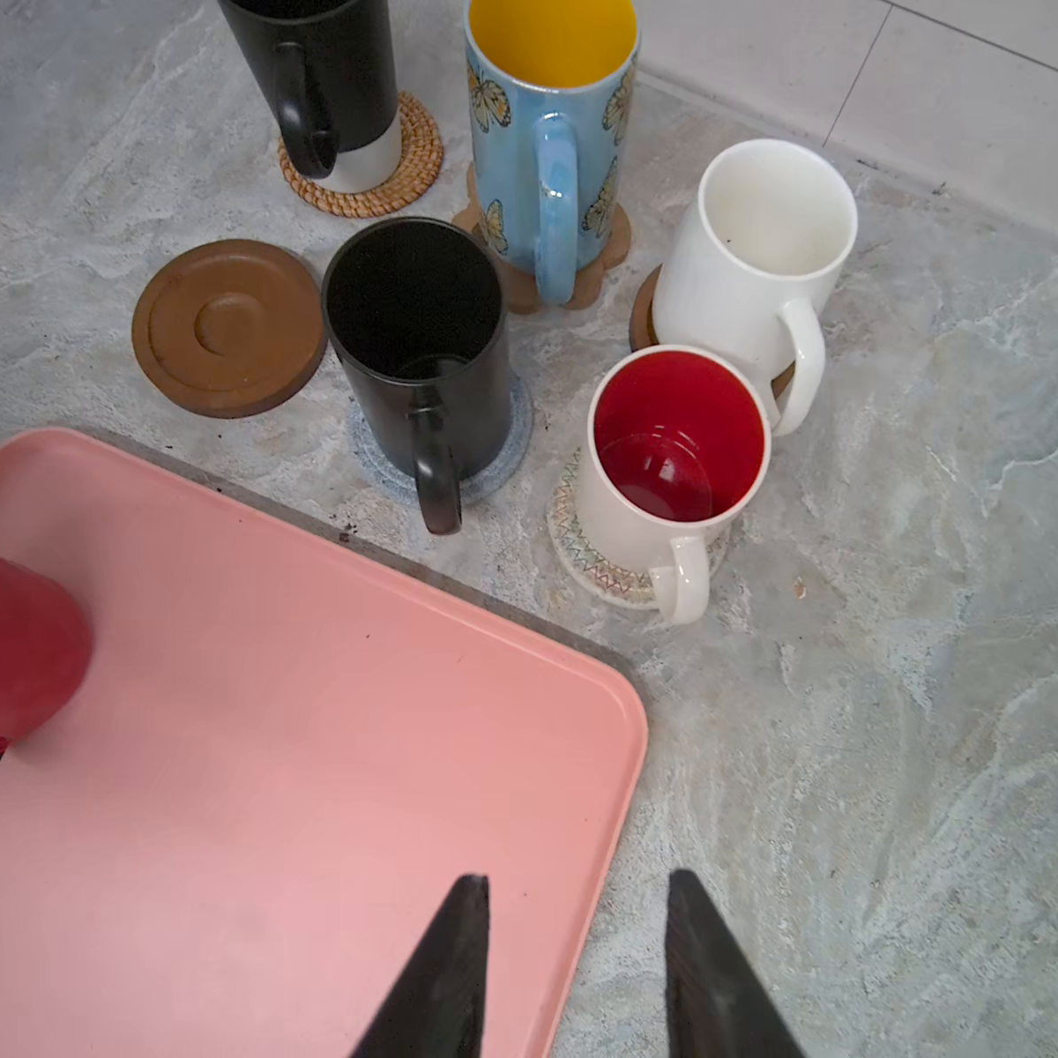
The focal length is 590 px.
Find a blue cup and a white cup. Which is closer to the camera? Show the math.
Blue cup: pixel (555, 152), depth: about 27.6 cm
White cup: pixel (767, 233), depth: about 34.3 cm
Depths: 27.6 < 34.3
Answer: blue cup
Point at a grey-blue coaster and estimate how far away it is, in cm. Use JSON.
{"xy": [385, 475], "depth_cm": 34.2}
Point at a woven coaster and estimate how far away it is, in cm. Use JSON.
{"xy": [397, 192], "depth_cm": 39.5}
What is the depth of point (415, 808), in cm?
30.1
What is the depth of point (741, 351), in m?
0.326
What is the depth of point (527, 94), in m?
0.272
